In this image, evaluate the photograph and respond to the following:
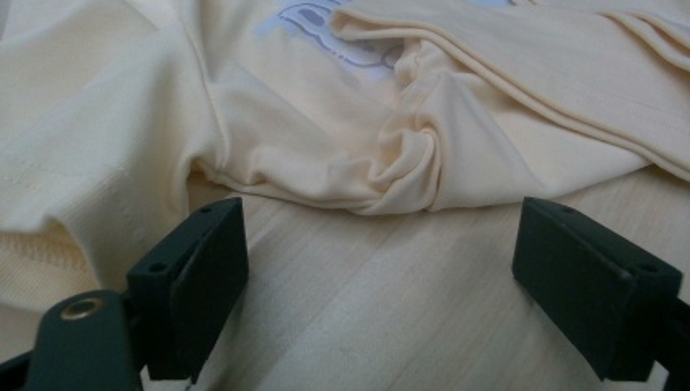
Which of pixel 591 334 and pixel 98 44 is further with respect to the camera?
pixel 98 44

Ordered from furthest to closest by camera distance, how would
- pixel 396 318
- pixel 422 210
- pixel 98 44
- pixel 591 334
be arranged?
pixel 98 44 > pixel 422 210 > pixel 396 318 > pixel 591 334

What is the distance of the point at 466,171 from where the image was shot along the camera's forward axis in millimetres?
104

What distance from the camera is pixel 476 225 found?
112 mm

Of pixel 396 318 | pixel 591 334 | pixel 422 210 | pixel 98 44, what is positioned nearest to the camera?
pixel 591 334

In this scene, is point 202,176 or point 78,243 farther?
point 202,176

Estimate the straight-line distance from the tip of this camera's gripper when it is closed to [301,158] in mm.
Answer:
30

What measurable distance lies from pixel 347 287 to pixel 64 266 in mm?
75

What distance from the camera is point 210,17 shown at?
0.553 ft

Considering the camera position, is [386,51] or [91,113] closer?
[91,113]

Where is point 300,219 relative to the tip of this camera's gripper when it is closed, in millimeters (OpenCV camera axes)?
(-25, 1, 1)

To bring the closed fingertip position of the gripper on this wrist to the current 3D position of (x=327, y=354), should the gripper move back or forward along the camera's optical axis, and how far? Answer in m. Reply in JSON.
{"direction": "back", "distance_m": 0.023}

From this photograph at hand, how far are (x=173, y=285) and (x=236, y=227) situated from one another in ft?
0.086

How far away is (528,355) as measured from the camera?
89mm

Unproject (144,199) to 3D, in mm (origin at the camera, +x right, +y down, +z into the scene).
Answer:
(-52, 1, 92)

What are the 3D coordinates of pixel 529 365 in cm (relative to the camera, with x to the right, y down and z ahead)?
(4.7, 4.3, 8.8)

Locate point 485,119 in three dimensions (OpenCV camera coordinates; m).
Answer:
(0.046, -0.025, 0.115)

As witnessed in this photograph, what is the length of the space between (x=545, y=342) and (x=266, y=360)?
0.072 meters

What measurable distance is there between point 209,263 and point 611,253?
7.5cm

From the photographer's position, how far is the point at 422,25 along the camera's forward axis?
0.141m

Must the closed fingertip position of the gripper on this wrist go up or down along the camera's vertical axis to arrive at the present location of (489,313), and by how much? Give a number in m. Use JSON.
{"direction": "down", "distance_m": 0.026}

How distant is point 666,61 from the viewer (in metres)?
0.127

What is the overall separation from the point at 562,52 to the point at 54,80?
0.200m

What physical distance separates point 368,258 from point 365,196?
0.019 meters

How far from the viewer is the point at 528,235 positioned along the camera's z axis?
8.3 centimetres

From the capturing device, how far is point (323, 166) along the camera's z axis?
11.2 centimetres

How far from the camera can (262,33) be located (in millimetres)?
167
